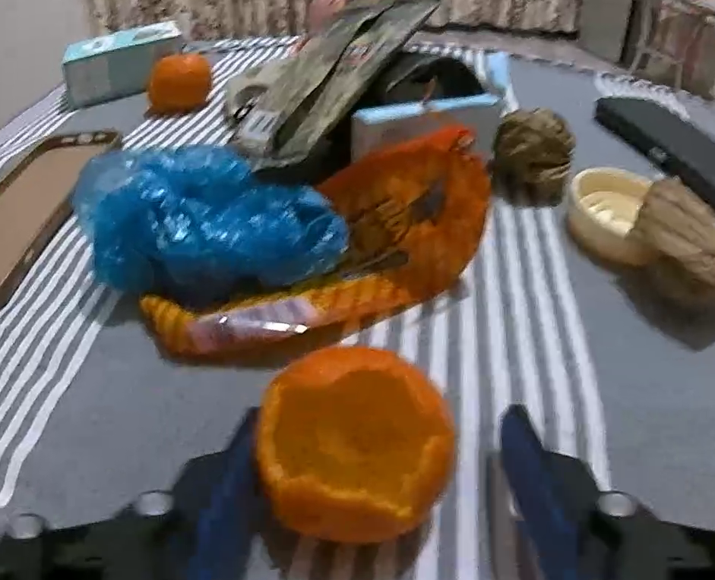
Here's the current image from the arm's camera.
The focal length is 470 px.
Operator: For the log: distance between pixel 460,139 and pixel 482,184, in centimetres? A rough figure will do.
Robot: Roughly 2 cm.
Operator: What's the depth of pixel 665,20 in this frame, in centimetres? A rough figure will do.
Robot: About 188 cm.
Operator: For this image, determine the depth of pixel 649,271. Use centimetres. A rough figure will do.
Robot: Roughly 17 cm.
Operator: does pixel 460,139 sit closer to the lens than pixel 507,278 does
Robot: yes
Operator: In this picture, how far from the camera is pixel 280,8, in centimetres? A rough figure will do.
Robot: Around 202 cm.
